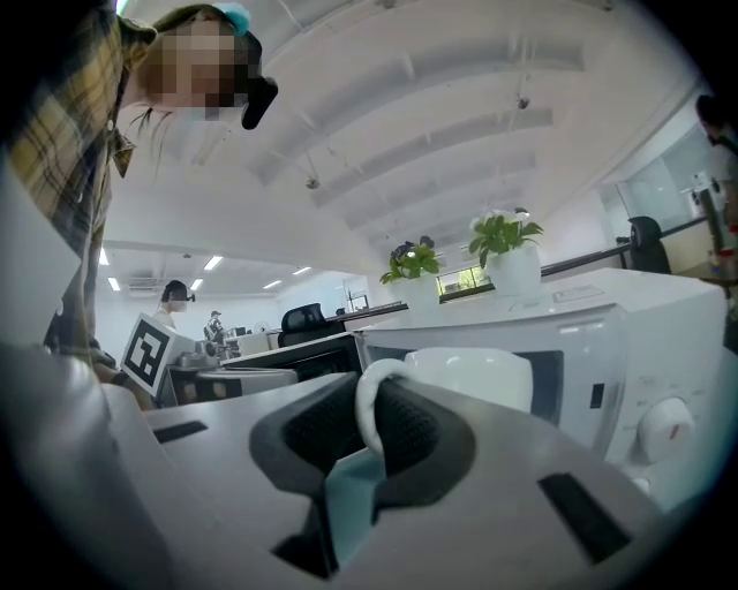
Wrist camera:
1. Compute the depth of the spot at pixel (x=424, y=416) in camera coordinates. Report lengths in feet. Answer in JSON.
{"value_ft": 0.2}
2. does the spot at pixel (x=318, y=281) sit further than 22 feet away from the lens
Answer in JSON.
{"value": false}
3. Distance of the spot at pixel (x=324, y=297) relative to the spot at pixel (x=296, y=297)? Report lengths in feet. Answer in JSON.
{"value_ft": 3.1}
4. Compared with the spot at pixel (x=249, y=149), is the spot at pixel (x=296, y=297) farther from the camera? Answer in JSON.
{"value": true}
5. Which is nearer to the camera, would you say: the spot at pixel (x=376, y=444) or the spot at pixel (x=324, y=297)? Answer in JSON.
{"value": "spot at pixel (x=376, y=444)"}
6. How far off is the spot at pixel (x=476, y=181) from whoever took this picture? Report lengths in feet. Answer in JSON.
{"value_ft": 10.8}
